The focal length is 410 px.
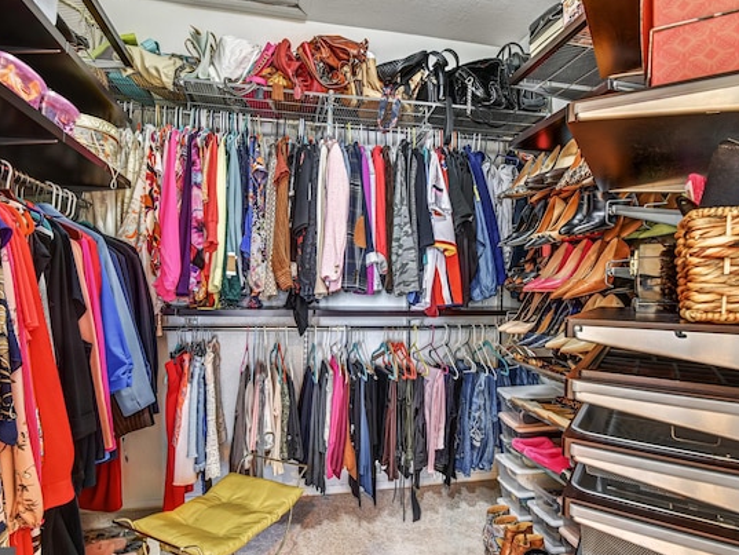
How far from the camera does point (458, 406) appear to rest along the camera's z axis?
7.84 feet

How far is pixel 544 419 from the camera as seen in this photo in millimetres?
1693

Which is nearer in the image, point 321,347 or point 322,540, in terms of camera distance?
point 322,540

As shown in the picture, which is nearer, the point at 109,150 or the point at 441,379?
the point at 109,150

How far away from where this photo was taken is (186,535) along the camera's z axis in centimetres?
150

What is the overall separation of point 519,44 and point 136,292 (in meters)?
2.73

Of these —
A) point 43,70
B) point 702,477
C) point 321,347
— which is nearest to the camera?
point 702,477

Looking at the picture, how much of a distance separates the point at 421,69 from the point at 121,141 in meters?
1.70

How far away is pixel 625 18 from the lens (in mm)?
917

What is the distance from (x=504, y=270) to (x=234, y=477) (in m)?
1.86

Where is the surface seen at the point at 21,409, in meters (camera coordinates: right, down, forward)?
(-0.81, 0.31, 0.93)

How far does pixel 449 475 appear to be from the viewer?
2.38 meters

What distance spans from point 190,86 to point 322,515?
2481 millimetres

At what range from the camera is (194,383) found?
2.11 m

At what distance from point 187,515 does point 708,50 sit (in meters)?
2.12

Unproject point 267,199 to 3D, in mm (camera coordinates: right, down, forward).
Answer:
(-552, -421, 2197)

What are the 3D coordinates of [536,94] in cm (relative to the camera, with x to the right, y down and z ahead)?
(100, -110, 249)

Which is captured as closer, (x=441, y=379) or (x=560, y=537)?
(x=560, y=537)

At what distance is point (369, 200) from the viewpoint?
2268 millimetres

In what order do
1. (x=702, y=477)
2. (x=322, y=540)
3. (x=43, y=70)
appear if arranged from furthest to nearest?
(x=322, y=540)
(x=43, y=70)
(x=702, y=477)

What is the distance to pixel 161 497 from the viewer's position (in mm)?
2396

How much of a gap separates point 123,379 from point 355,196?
4.58ft

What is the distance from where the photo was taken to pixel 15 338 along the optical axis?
3.07 feet
